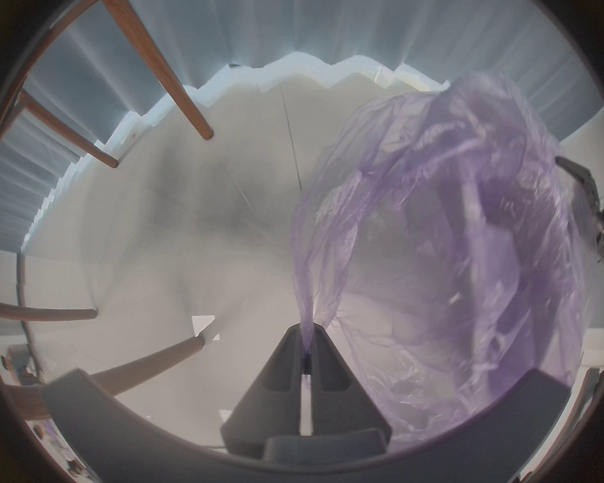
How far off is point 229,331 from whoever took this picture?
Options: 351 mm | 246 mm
246 mm

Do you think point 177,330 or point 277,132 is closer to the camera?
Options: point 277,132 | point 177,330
point 177,330

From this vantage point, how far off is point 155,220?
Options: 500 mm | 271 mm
271 mm

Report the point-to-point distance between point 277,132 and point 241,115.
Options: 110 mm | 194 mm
110 mm

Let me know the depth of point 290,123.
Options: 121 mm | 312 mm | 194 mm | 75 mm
312 mm

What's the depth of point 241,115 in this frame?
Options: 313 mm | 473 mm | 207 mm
313 mm

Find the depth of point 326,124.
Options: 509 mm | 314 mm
314 mm

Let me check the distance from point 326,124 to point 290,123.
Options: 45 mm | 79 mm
79 mm

